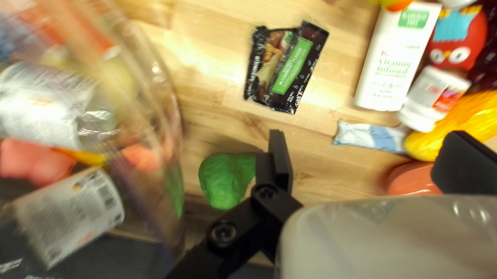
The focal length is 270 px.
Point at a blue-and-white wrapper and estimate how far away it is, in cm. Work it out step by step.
Position in the image: (370, 137)
Opposite edges: (338, 130), (403, 139)
Apparent size = sqrt((403 - 338)**2 + (139 - 130)**2) = 66 px
Physical size ~ 8.6 cm
Depth = focal length * physical size / apparent size = 270 * 8.6 / 66 = 35.2 cm
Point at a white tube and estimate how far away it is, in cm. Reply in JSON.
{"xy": [396, 56], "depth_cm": 29.1}
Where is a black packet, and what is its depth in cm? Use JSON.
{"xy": [287, 67], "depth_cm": 31.7}
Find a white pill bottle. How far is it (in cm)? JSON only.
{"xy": [432, 98], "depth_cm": 29.9}
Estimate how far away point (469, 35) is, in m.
0.269
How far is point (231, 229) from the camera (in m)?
0.093
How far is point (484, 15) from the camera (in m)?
0.270
